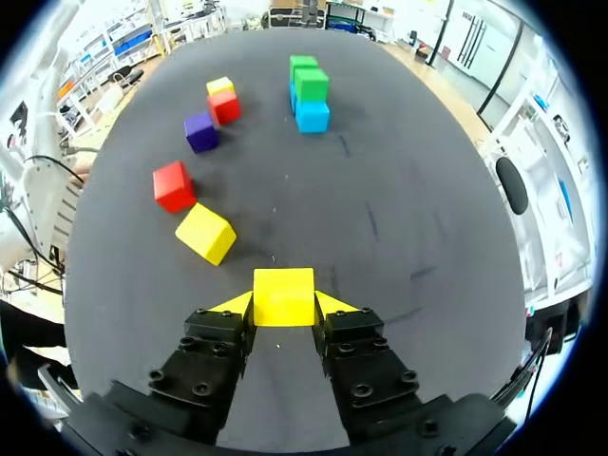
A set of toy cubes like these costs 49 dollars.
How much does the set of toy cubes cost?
49 dollars

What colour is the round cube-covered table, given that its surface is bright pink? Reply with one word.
Grey

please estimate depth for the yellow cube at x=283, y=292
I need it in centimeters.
9.6cm

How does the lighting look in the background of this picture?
Very bright, somewhat overexposed

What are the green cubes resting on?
The green cubes are on top of blue cubes.

